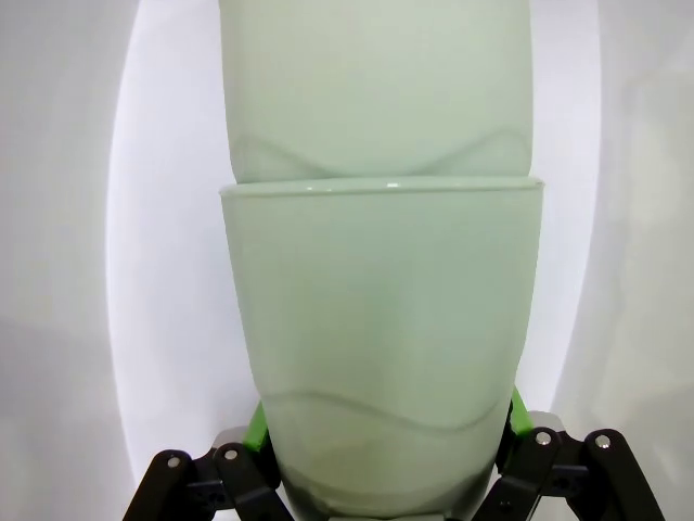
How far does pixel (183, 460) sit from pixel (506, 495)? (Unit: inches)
3.1 inches.

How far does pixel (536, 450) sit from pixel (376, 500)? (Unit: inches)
1.7 inches.

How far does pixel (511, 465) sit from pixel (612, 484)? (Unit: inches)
1.0 inches.

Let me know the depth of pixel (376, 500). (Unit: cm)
8.5 centimetres.

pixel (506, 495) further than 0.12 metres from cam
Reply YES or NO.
NO.

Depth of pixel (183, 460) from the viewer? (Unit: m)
0.088 metres.

